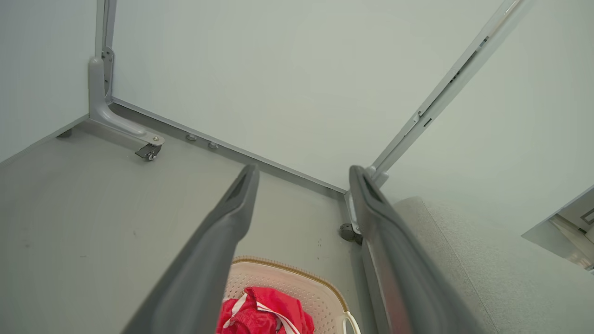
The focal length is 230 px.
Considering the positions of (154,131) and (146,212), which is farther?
(154,131)

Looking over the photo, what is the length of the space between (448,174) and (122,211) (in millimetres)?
1213

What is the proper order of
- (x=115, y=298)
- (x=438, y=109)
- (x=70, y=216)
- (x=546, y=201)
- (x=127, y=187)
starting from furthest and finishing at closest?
(x=546, y=201), (x=438, y=109), (x=127, y=187), (x=70, y=216), (x=115, y=298)

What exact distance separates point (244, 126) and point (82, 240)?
1.927 feet

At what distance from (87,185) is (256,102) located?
569mm

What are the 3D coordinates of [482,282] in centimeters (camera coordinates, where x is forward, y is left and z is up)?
(48.1, -40.6, -23.1)

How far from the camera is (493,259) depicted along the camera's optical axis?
54.2cm

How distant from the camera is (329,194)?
3.811 ft

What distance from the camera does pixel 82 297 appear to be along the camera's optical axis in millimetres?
436

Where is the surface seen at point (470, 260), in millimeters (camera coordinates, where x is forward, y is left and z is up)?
(526, -411, -198)

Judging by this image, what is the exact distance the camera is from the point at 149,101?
0.817 m

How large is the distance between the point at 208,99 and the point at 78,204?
498 mm

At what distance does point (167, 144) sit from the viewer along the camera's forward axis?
2.908 ft

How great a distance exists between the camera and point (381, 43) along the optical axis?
27.73 inches

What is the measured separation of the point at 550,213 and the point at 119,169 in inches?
76.81

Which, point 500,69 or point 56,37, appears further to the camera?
point 500,69

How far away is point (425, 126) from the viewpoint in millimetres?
862

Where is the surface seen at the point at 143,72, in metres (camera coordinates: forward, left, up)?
(0.756, 0.526, 0.359)

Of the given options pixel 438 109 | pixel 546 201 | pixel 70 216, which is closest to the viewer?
pixel 70 216

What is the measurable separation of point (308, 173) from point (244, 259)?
22.86 inches

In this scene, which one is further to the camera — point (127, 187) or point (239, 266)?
point (127, 187)

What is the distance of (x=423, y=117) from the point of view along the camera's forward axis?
0.845 metres

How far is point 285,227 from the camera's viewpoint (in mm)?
857
